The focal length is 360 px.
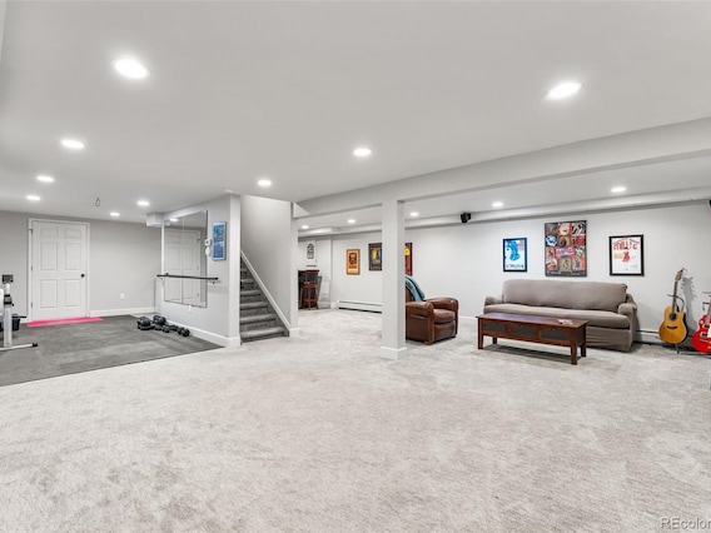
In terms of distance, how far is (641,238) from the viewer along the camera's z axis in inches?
242

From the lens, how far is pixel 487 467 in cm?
219

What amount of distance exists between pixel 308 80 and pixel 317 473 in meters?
2.34

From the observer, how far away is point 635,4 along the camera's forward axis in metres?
1.62

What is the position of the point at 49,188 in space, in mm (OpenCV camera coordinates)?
(-4420, -1127, 5007)

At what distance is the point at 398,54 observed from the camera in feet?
6.39

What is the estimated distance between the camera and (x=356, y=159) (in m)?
3.81

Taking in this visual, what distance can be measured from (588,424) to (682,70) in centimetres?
243

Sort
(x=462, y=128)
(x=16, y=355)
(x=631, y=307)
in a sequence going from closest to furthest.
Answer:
1. (x=462, y=128)
2. (x=16, y=355)
3. (x=631, y=307)

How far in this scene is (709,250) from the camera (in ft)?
18.4

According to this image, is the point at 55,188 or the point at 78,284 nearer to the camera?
the point at 55,188

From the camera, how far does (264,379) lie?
3.79m

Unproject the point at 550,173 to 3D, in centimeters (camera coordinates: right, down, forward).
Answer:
(186, -90, 355)

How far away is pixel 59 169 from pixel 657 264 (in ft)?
28.1

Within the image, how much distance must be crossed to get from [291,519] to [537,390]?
2.81 meters

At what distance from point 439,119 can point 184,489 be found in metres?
2.96

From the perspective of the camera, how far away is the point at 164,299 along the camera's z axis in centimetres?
718

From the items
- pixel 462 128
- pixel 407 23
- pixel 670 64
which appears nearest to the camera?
pixel 407 23

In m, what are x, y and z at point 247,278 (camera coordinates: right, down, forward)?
(-2.19, 0.24, 7.17)

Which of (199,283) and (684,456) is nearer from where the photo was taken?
(684,456)

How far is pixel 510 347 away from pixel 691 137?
3.42 metres

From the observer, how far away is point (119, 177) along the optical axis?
14.6 feet
